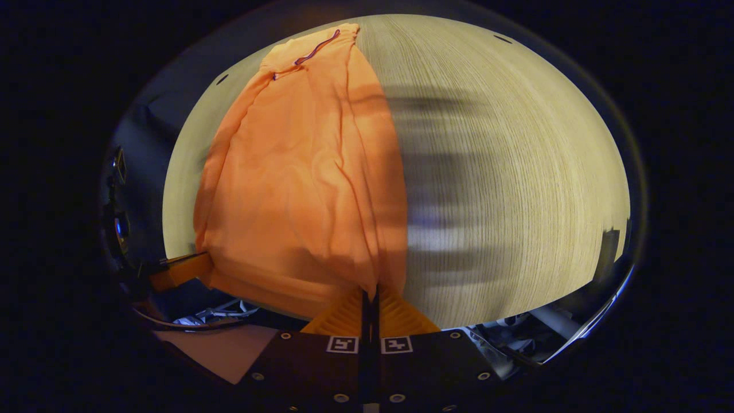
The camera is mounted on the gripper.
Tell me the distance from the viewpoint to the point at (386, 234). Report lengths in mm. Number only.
133

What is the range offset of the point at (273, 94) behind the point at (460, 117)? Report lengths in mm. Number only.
42

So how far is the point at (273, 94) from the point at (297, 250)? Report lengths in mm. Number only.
221

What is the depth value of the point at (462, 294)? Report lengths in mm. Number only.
121

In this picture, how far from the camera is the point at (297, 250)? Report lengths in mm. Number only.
147

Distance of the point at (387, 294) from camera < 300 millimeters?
Yes

